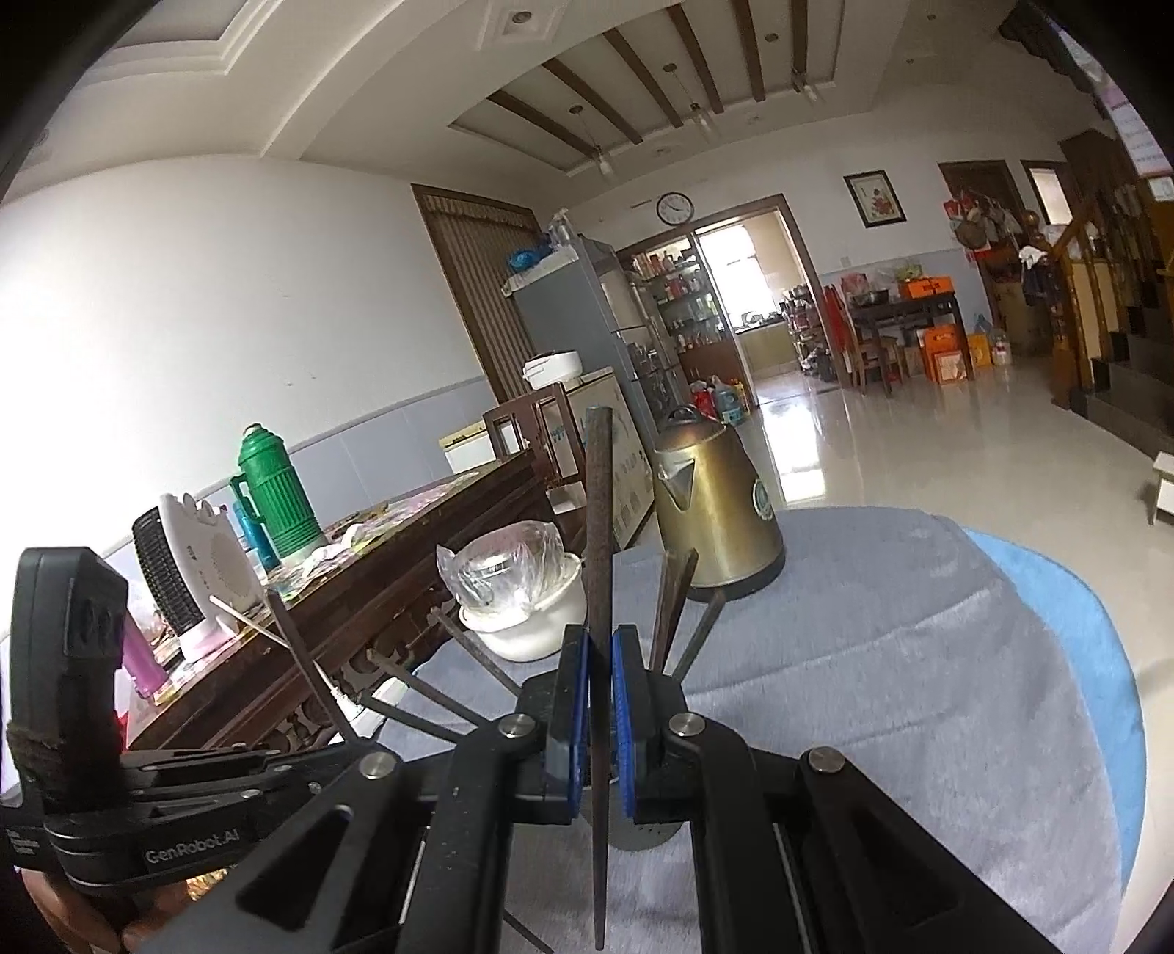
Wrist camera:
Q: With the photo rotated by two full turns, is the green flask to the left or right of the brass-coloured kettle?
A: Left.
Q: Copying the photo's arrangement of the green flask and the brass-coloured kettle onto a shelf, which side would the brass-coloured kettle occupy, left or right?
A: Right.
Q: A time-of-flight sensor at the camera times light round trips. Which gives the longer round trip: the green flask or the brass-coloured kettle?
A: The green flask.
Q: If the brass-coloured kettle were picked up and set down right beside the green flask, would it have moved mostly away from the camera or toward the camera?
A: Away from the camera.
